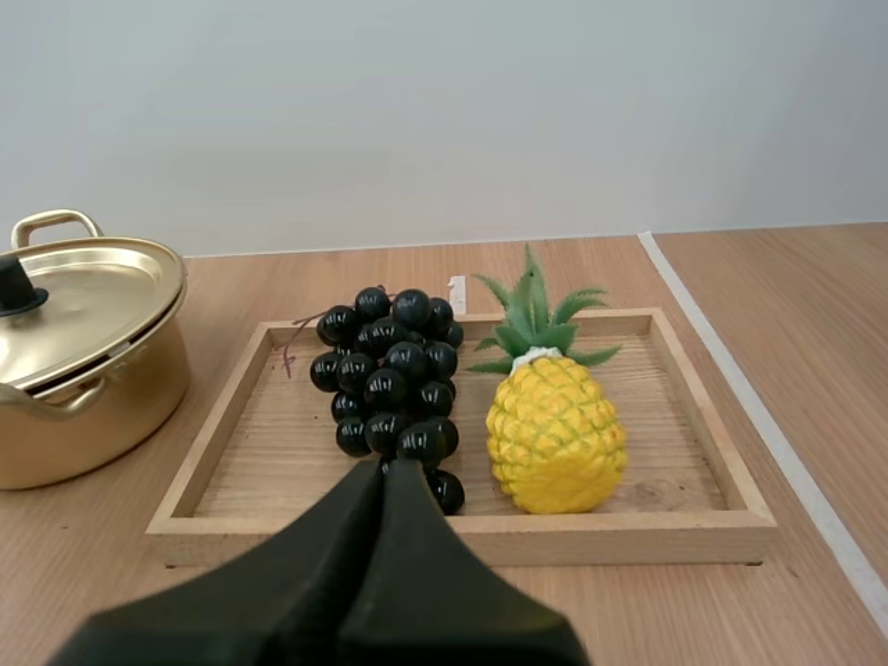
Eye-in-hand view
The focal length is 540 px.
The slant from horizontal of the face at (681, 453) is 1 deg.
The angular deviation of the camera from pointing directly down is 54 deg.
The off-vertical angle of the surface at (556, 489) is 1 deg.
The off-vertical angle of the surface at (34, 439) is 15 deg.
